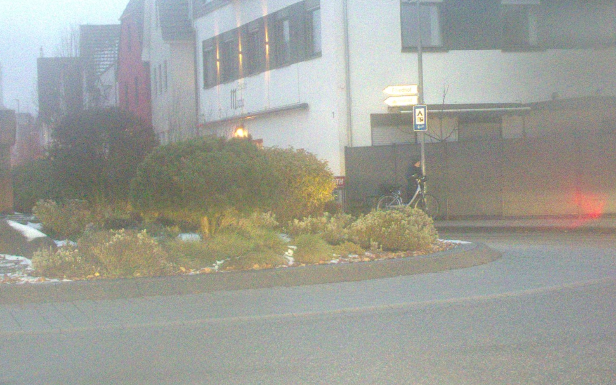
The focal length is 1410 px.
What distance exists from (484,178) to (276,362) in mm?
25460

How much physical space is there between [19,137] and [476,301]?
8.51 metres

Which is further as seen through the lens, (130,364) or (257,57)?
(257,57)

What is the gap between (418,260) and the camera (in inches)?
654

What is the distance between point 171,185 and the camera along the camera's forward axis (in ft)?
50.9

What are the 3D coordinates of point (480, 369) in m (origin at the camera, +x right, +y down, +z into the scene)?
(1.14, 1.17, 9.42)

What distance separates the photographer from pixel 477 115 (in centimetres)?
3937

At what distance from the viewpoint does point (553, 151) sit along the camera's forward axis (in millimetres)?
33832

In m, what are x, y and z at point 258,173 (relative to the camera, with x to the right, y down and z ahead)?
(-0.53, -0.20, 15.32)

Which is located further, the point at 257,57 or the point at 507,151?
the point at 257,57

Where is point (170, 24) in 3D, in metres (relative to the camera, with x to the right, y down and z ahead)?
(-6.03, -7.29, 61.85)

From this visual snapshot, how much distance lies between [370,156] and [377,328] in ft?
87.6

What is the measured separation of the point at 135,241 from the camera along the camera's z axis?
1410 centimetres

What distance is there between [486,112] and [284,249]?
23.9 m

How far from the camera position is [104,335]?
11.2m

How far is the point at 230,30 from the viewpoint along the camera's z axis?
161 ft

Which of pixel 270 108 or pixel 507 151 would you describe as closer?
pixel 507 151

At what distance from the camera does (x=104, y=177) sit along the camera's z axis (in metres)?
17.3

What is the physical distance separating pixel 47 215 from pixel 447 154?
19662mm

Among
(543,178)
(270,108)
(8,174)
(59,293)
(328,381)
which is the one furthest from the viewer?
(270,108)

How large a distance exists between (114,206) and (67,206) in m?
0.62

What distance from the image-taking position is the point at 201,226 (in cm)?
1858

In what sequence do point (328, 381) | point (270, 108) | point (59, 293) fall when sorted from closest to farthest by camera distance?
point (328, 381)
point (59, 293)
point (270, 108)
